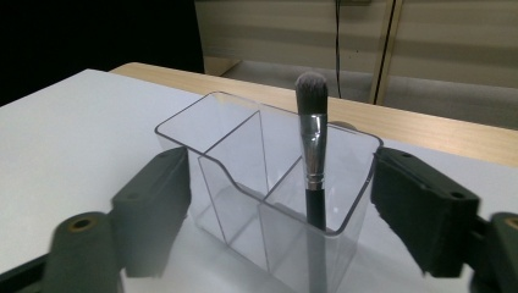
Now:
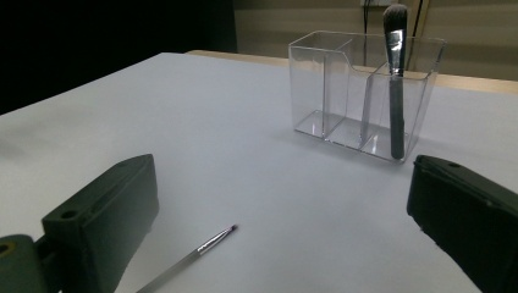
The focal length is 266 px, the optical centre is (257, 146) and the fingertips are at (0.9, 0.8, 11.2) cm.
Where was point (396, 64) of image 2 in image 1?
[312, 167]
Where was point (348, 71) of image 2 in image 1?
[232, 187]
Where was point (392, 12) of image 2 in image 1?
[306, 85]
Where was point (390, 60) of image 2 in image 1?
[306, 158]
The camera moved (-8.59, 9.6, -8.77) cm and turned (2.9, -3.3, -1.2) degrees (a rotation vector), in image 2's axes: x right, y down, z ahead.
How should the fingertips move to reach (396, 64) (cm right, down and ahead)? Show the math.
In image 1: (312, 167)
Lens distortion: small
Corrected for the turn = (312, 167) rotated by (-2.9, 3.3, 1.2) degrees = (328, 182)
Parallax in y = 182 − 64 = 118 px
Pixels from centre = 182 − 146 = 36 px
Depth = (focal length × move down − pixels from centre × move ahead) ÷ parallax = (266 × 9.6 − 36 × (-8.77)) ÷ 118 = (2553.6 − (-315.72)) ÷ 118 = 2869.32 ÷ 118 = 24.3 cm
Right of the camera = (x − centre x) × depth ÷ focal length = (396 − 257) × 24.3 ÷ 266 = 12.7 cm
Down from the camera = (y − centre y) × depth ÷ focal length = (64 − 146) × 24.3 ÷ 266 = -7.5 cm
From the fingertips = (right, down, depth) − fingertips = (12.7, -7.5, 24.3) − (0.9, 0.8, 11.2) = (11.8, -8.3, 13.1) cm
Between the fingers? no
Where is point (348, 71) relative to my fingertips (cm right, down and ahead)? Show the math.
In image 1: (232, 187)
Lens distortion: small
Corrected for the turn = (232, 187) rotated by (-2.9, 3.3, 1.2) degrees = (246, 200)
Parallax in y = 200 − 71 = 129 px
Pixels from centre = 200 − 146 = 54 px
Depth = (focal length × move down − pixels from centre × move ahead) ÷ parallax = (266 × 9.6 − 54 × (-8.77)) ÷ 129 = (2553.6 − (-473.58)) ÷ 129 = 3027.18 ÷ 129 = 23.5 cm
Right of the camera = (x − centre x) × depth ÷ focal length = (348 − 257) × 23.5 ÷ 266 = 8.0 cm
Down from the camera = (y − centre y) × depth ÷ focal length = (71 − 146) × 23.5 ÷ 266 = -6.6 cm
From the fingertips = (right, down, depth) − fingertips = (8.0, -6.6, 23.5) − (0.9, 0.8, 11.2) = (7.1, -7.4, 12.3) cm
Between the fingers? no
